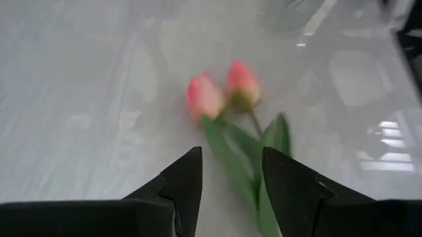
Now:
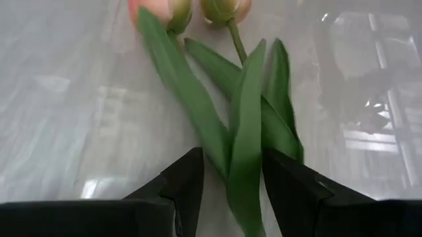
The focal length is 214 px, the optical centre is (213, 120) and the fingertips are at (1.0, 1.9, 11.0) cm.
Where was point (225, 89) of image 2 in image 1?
[250, 153]
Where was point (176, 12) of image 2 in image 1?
[220, 112]
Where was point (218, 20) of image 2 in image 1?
[242, 108]
